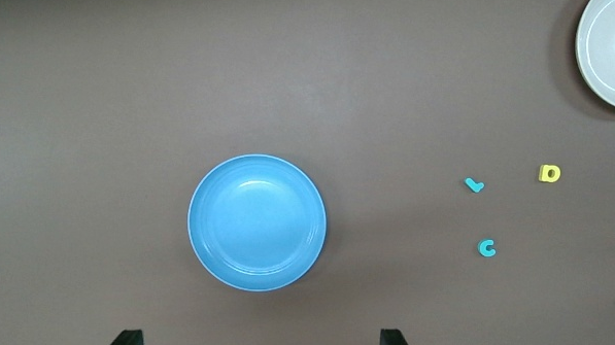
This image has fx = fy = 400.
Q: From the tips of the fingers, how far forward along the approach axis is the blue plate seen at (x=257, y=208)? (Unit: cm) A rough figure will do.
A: approx. 42 centimetres
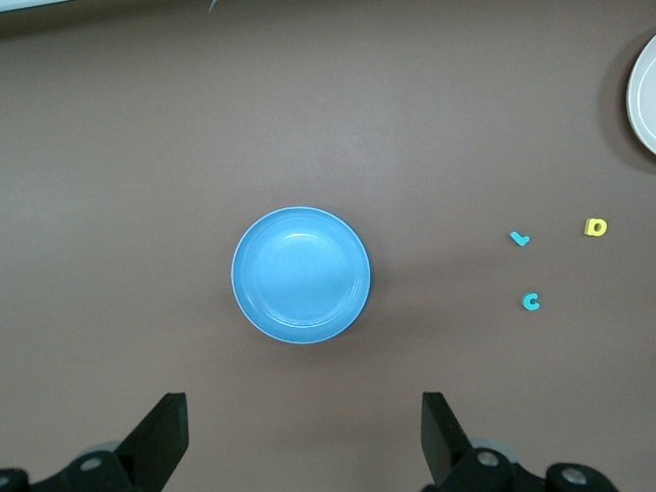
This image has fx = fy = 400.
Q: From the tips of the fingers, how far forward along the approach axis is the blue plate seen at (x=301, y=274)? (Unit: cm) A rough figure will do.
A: approx. 42 centimetres
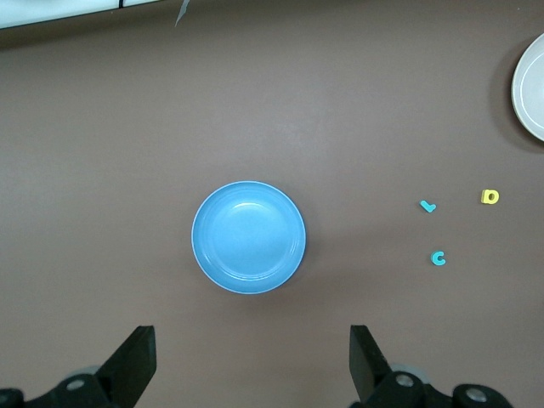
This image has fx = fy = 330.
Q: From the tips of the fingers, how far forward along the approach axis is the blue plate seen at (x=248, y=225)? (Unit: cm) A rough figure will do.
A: approx. 42 centimetres
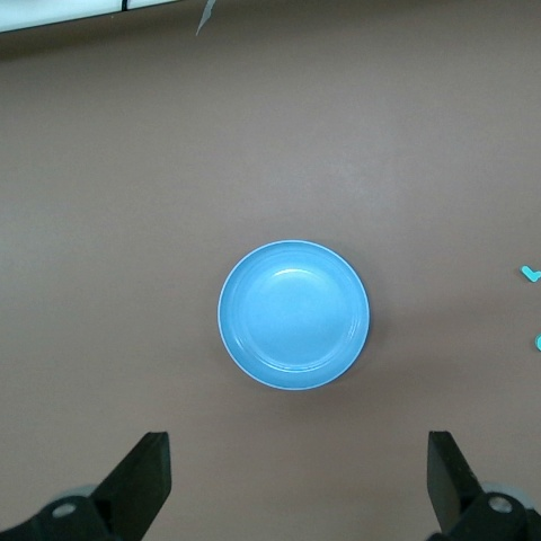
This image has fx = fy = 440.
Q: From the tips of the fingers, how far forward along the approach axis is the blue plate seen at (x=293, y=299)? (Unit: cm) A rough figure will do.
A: approx. 42 centimetres
